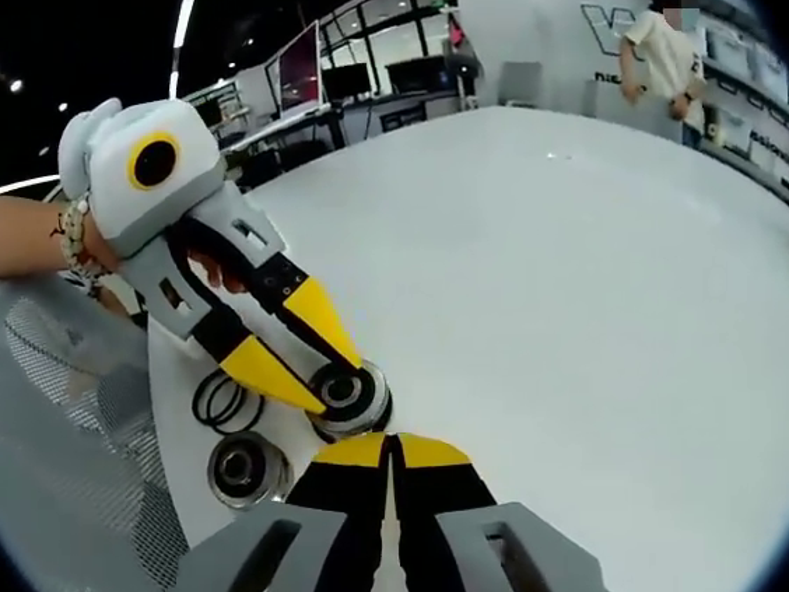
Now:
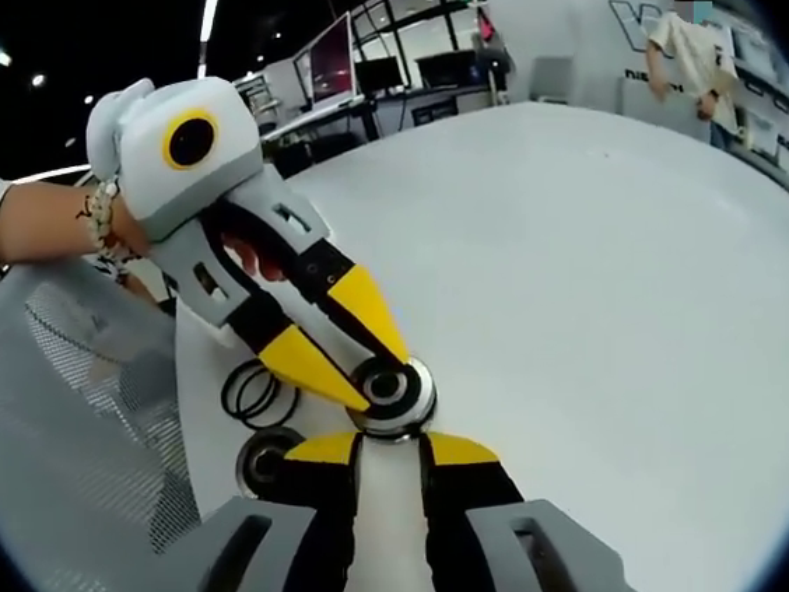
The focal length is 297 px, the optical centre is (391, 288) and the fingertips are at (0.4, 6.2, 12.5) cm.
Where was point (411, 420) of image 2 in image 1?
[366, 421]
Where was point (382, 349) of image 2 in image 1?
[336, 355]
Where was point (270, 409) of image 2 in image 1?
[238, 415]
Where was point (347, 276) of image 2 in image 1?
[301, 287]
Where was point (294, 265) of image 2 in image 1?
[252, 278]
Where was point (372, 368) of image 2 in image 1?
[329, 374]
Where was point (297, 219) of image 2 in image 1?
[255, 233]
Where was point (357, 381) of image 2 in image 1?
[315, 386]
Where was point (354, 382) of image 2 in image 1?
[311, 387]
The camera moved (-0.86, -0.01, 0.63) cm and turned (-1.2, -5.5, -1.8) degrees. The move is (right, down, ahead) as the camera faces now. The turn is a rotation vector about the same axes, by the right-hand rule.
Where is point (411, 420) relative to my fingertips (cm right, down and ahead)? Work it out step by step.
In image 1: (366, 421)
Lens distortion: too large to triangulate
Depth ≈ 11.5 cm
Right of the camera ≈ 0.8 cm
Down from the camera ≈ 5.5 cm
Offset = (right, down, depth) - fingertips = (0.8, 5.5, 11.5) - (0.4, 6.2, 12.5) = (0.4, -0.7, -1.0) cm
Between the fingers? yes
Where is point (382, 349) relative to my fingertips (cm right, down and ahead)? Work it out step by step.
In image 1: (336, 355)
Lens distortion: small
With the camera's turn undone = (336, 355) rotated by (1.2, 5.5, 1.8) degrees = (363, 346)
Disparity in x = 363 - 382 = -19 px
Pixels from centre = 363 - 391 = -28 px
Depth = (focal length · move right - pixels from centre · move ahead) / disparity = (297 · (-0.86) - (-28) · 0.63) / (-19) = (-255.42 - (-17.64)) / (-19) = -237.78 / (-19) = 12.5 cm
Right of the camera = (x - centre x) · depth / focal length = (382 - 391) · 12.5 / 297 = -0.4 cm
Down from the camera = (y - centre y) · depth / focal length = (349 - 288) · 12.5 / 297 = 2.6 cm
Offset = (right, down, depth) - fingertips = (-0.4, 2.6, 12.5) - (0.4, 6.2, 12.5) = (-0.8, -3.6, 0.0) cm
Between the fingers? no
